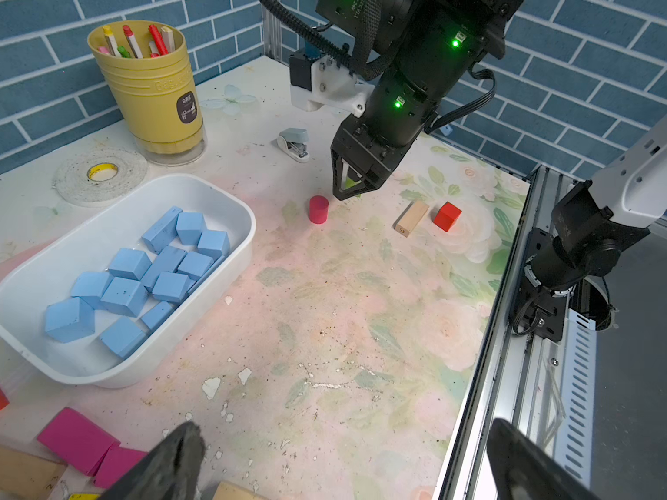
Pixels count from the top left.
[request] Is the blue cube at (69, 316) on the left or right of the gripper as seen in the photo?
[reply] I'd say left.
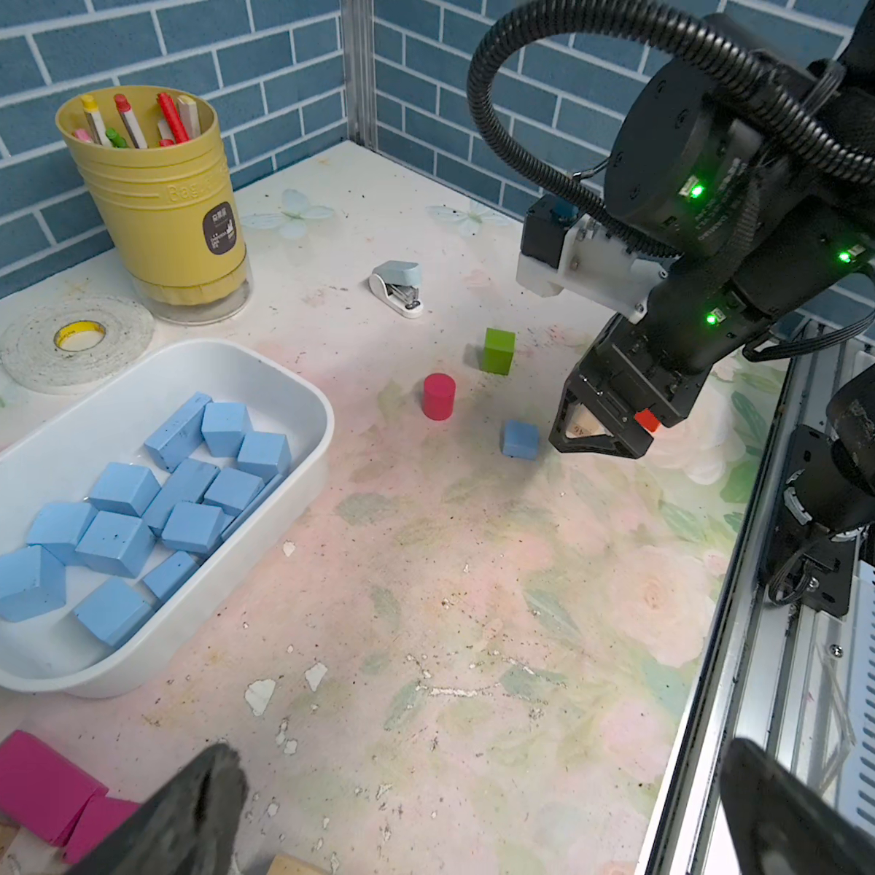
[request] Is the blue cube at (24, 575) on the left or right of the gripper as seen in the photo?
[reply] I'd say left.
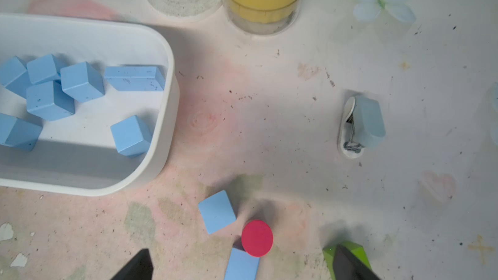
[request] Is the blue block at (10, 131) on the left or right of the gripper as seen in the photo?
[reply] I'd say left.
